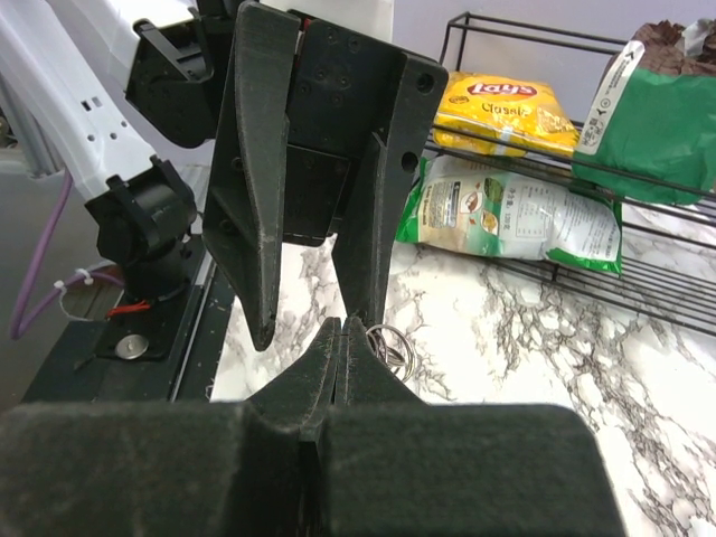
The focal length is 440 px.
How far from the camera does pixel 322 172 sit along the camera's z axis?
0.672 feet

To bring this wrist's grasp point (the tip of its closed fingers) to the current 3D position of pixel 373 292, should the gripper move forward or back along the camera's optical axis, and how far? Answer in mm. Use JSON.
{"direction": "forward", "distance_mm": 20}

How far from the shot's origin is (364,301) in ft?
0.564

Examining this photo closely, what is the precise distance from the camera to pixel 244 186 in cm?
19.0

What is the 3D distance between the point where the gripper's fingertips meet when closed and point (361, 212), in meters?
0.062

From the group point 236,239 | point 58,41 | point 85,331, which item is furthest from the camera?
point 85,331

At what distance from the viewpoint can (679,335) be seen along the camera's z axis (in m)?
0.497

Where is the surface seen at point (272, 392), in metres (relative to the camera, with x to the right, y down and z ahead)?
(-0.017, 0.024, 0.086)

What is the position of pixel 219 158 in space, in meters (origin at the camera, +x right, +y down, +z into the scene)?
(-0.060, -0.048, 0.187)

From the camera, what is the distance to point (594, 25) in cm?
58.5

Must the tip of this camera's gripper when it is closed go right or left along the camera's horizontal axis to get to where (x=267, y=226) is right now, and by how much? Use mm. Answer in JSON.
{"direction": "left", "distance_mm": 27}

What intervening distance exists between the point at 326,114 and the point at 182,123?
145mm

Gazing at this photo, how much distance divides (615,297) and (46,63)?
2.062ft

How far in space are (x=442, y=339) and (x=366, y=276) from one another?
0.318 m

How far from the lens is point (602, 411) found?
415 mm

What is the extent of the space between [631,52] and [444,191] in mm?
224

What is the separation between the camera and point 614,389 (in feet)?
1.424

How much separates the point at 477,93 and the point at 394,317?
29.5 cm

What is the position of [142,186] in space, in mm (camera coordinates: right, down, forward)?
(-201, -78, 402)

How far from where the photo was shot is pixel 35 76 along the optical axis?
13.64 inches

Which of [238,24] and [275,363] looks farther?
[275,363]

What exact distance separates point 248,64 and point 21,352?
1.386 feet

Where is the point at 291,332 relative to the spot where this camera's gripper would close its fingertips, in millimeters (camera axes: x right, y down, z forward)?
(-68, 46, 317)

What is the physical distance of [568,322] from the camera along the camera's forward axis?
502 millimetres

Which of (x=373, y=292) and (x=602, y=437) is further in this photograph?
(x=602, y=437)

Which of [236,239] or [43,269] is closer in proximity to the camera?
[236,239]

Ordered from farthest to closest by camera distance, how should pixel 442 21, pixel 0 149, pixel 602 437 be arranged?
pixel 0 149, pixel 442 21, pixel 602 437
